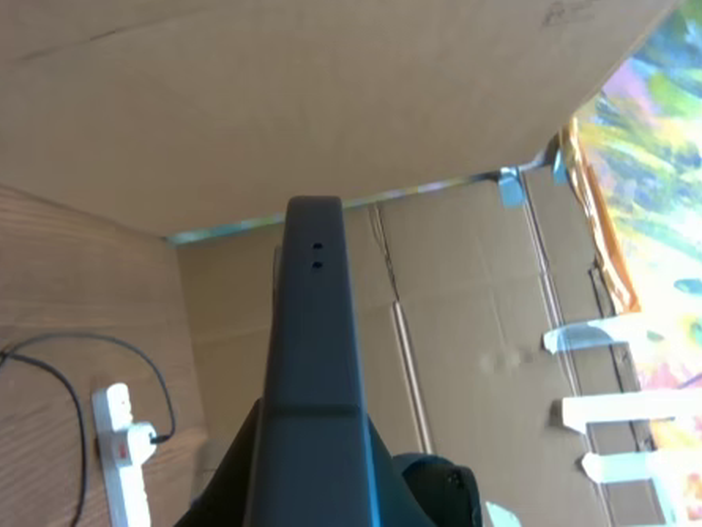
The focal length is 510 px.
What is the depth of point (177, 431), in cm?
92.0
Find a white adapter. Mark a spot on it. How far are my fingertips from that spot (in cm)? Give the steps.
Where the fingertips would meet: at (313, 425), depth ≈ 9.5 cm
White adapter: at (125, 437), depth ≈ 66.2 cm
Ahead = object depth - fingertip depth = 66.2 - 9.5 = 56.7 cm
Right of the fingertips ≈ -24.9 cm
Down from the fingertips ≈ 21.8 cm
Straight-line distance = √(ahead² + right² + down²) = √(56.7² + (-24.9)² + 21.8²) = 65.7 cm
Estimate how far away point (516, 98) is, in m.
0.669
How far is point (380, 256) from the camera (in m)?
1.064
